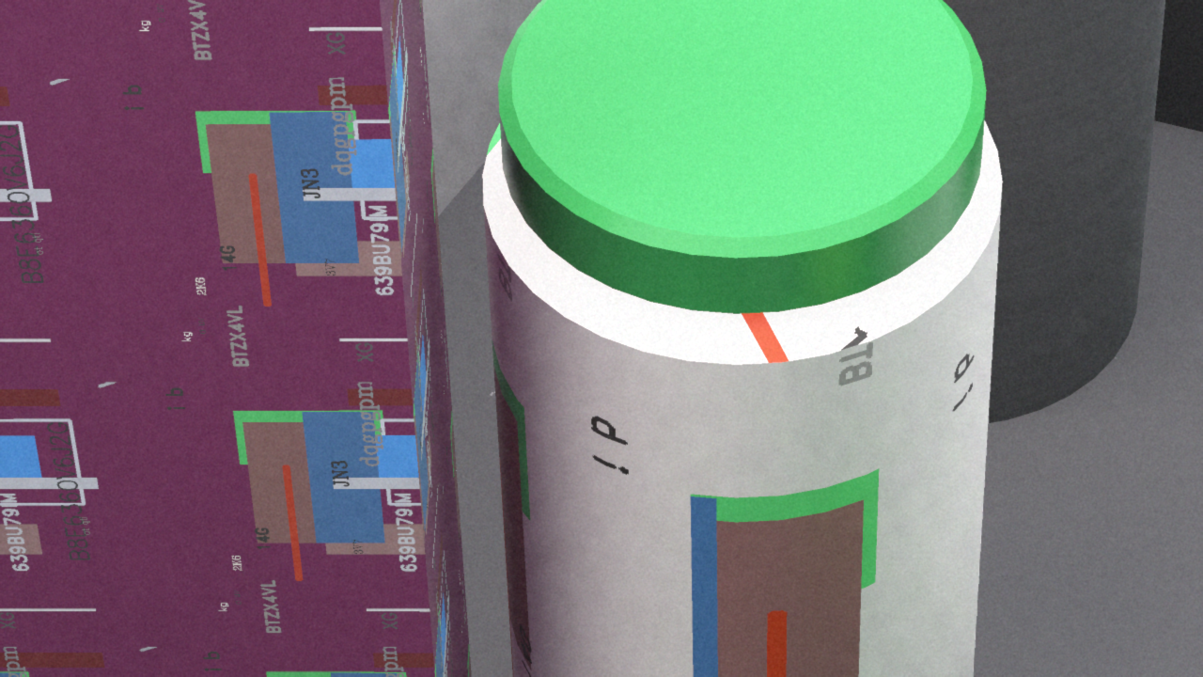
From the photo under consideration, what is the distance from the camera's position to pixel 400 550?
2.017 feet

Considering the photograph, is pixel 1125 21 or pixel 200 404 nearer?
pixel 200 404

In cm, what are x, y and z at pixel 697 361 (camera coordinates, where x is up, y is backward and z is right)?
(-0.3, -59.6, 1.4)

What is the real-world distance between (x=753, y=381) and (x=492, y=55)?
0.713 ft

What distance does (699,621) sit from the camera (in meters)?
0.64

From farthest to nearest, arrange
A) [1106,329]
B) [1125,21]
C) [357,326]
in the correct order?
[1106,329]
[1125,21]
[357,326]

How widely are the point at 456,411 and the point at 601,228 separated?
0.18 meters

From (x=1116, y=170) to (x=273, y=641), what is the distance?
19.0 cm

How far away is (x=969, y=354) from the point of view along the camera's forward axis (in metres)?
0.62

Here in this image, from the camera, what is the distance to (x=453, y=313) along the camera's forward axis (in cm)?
78.7

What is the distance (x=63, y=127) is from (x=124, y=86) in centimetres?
1.1

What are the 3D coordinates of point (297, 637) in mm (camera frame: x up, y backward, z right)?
(-44, -629, -45)

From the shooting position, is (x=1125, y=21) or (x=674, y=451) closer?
(x=674, y=451)

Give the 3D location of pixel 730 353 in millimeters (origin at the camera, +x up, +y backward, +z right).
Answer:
(-2, -595, 18)

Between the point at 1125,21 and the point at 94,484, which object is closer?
the point at 94,484

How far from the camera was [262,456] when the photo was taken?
60.1 cm

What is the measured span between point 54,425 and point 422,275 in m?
0.06

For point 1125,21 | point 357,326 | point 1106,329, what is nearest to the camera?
point 357,326

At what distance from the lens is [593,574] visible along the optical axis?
0.64 meters

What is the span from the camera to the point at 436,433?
2.095 feet

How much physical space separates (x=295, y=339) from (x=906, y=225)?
3.42 inches

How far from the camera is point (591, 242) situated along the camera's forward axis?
0.59m

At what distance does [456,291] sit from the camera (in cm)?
79.1
